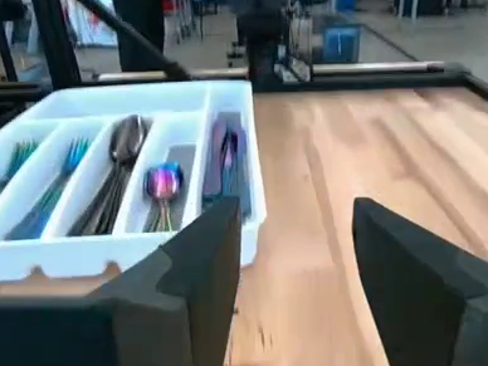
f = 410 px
Wrist camera up/down from the tool axis toward the tray at pixel (49,254):
down
jaw tip to the dark spoon at pixel (120,152) distance (meters):
0.41
the purple spoon at pixel (162,181) horizontal side vs hand:
left
the tray at pixel (49,254) lateral position vs fingertips (meters):
left: 0.17
tool tip to the purple spoon at pixel (162,181) along axis (meters):
0.27
approach-axis distance from the gripper tips to the tray at pixel (49,254) (meters):
0.16
